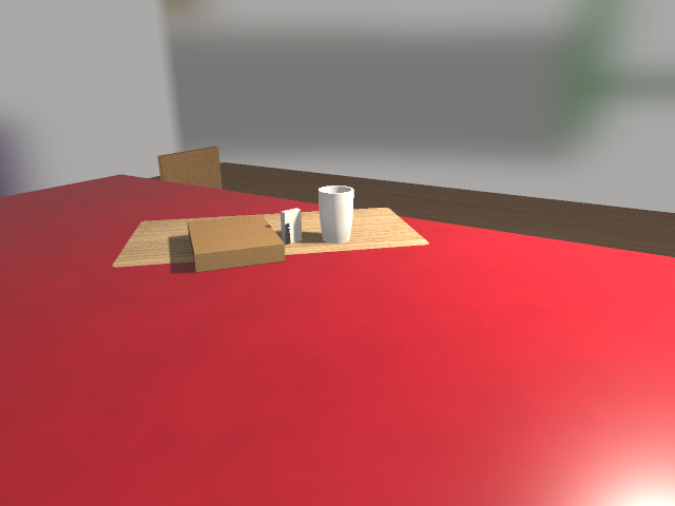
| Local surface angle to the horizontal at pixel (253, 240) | 0° |
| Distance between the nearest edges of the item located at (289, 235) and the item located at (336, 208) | 2.9 centimeters |
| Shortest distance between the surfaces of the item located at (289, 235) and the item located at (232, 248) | 1.4 centimeters |
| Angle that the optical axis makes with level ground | 21° |
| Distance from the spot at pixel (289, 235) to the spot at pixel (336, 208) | 8.9 centimeters |
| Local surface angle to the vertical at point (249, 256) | 0° |
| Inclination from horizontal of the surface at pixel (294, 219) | 90° |
